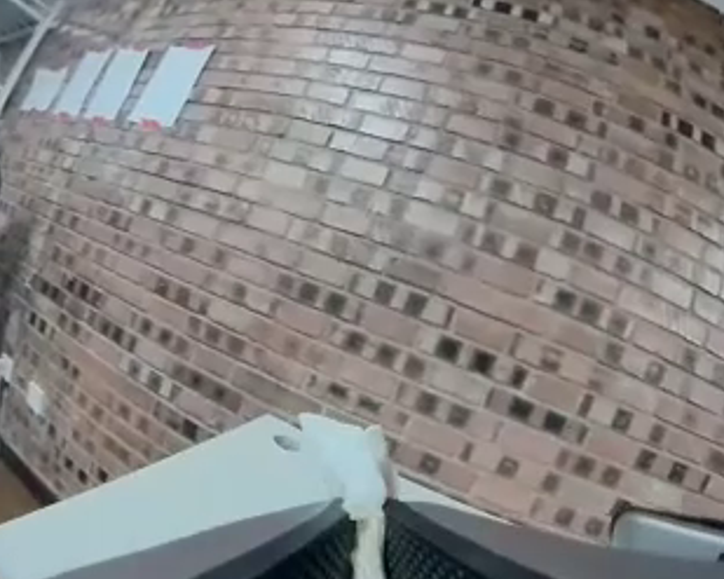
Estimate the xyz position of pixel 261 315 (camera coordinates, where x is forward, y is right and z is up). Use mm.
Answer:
(791, -232, -57)

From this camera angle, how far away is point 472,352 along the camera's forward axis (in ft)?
2.270

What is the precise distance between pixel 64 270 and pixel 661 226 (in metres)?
1.666

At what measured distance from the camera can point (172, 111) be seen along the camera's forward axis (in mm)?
957

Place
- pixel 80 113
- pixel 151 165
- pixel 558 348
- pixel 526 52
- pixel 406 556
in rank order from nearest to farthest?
pixel 406 556 → pixel 558 348 → pixel 526 52 → pixel 151 165 → pixel 80 113

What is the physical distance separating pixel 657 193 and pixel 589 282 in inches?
11.21

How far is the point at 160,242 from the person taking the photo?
0.883 metres

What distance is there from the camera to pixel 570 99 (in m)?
0.731

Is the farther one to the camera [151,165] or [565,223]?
[151,165]

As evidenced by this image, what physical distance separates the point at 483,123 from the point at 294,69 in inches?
20.76

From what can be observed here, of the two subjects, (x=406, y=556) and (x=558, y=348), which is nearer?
(x=406, y=556)

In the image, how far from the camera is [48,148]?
109.4 centimetres

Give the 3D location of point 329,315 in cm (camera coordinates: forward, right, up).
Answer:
(76.0, -7.1, -5.5)

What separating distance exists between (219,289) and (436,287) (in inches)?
20.17

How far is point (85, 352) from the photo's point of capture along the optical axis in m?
0.885

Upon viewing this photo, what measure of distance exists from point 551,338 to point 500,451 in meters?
0.255

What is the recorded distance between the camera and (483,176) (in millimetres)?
743

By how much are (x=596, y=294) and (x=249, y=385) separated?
0.787 m

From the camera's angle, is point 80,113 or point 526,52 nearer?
point 526,52

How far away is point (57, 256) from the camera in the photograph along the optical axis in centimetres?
97.6

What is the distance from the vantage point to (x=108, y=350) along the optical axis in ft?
2.842

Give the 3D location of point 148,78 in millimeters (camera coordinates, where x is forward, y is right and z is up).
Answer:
(1014, -716, 733)

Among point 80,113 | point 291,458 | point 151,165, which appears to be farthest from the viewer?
point 80,113
